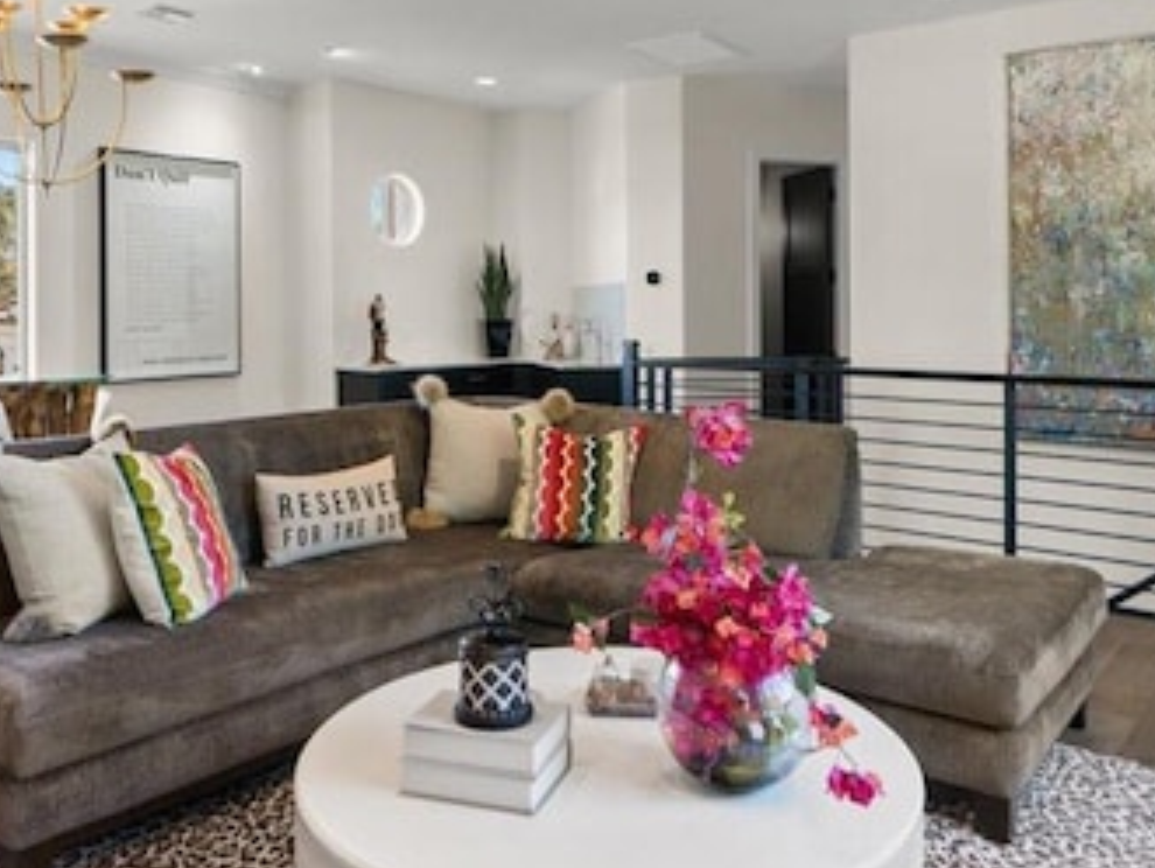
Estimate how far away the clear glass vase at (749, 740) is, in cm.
182.3
